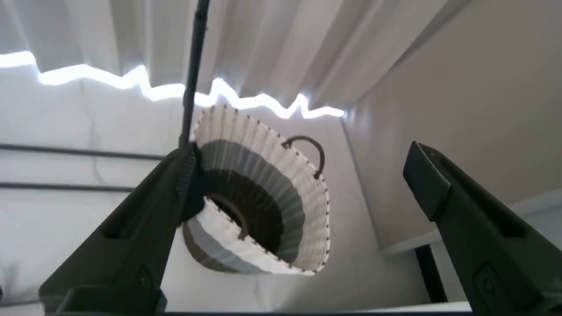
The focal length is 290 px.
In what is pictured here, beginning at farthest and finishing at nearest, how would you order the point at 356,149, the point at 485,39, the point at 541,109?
the point at 356,149 → the point at 485,39 → the point at 541,109

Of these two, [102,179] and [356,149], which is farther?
[356,149]

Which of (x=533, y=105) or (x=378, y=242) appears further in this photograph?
(x=378, y=242)

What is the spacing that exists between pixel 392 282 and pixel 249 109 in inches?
41.04

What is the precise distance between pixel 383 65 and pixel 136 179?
118.0 cm

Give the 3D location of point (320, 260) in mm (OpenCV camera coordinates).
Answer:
(110, 262, 719)

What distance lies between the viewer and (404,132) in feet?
4.15

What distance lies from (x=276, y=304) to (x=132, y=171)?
73.8 centimetres

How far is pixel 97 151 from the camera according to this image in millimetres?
1073

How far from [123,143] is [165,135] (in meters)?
0.16

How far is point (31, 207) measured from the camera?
3.005 feet

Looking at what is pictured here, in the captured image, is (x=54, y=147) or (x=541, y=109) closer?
(x=541, y=109)

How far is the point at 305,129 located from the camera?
1.50 meters

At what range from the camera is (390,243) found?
1.26 metres

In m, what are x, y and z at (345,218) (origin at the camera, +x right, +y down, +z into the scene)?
(0.318, 0.286, 1.330)

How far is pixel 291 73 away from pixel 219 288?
94.3cm

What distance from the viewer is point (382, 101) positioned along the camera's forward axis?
4.577ft

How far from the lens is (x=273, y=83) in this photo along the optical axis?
1.37 meters

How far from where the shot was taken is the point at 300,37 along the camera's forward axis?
114.5cm

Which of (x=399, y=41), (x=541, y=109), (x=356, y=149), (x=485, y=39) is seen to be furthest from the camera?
(x=356, y=149)

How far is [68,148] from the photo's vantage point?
1.04 meters

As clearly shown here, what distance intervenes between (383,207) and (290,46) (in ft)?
2.72

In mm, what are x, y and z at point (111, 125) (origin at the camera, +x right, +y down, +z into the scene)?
(-668, -125, 1137)
